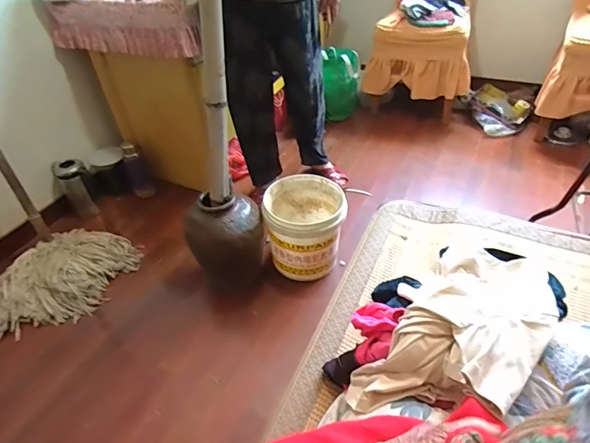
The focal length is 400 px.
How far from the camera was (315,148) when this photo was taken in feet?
5.253

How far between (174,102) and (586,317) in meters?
1.343

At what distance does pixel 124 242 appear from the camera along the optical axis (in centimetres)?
143.2

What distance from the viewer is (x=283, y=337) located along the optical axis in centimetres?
119.4

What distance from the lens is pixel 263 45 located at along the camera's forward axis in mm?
1216

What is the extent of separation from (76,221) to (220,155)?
0.846m

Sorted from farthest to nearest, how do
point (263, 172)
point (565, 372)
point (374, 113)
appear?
point (374, 113), point (263, 172), point (565, 372)

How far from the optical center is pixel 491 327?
50.4 centimetres

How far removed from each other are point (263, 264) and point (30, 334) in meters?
0.731

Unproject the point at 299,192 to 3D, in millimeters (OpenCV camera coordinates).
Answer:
(16, -95, 1329)

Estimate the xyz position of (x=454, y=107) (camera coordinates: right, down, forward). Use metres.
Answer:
(0.812, -0.579, 2.006)

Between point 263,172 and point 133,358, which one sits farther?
point 263,172

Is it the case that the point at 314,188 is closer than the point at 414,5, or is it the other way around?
the point at 314,188

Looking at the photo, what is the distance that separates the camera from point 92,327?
1.185 m

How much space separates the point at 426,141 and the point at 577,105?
0.652m

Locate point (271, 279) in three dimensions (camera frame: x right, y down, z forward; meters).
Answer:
(-0.077, 0.191, 1.308)

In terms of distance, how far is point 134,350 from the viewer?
45.24 inches

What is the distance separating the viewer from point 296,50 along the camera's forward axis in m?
1.247

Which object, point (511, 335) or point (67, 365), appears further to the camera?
point (67, 365)

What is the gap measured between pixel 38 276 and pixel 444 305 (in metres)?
1.253

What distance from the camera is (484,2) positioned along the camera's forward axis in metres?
2.043

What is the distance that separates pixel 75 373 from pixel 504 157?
6.041 feet

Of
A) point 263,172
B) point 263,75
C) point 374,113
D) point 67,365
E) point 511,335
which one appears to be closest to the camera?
point 511,335
